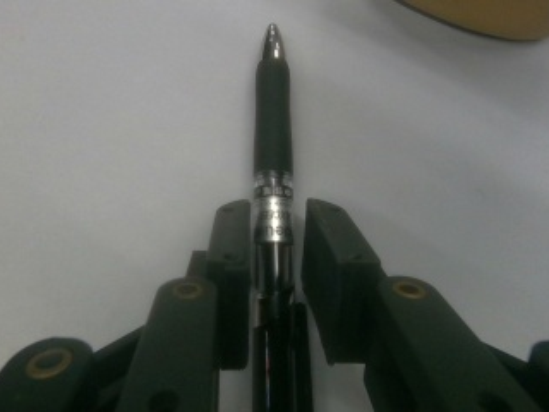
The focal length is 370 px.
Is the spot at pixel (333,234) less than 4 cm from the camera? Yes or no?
No
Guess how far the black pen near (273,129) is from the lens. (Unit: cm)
Roughly 9.7 cm
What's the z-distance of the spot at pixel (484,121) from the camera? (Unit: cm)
Roughly 12.8 cm
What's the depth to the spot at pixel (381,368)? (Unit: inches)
Roughly 2.5 in
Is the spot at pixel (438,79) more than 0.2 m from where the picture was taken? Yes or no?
No
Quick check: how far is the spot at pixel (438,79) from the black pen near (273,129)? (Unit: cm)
Roughly 6.9 cm
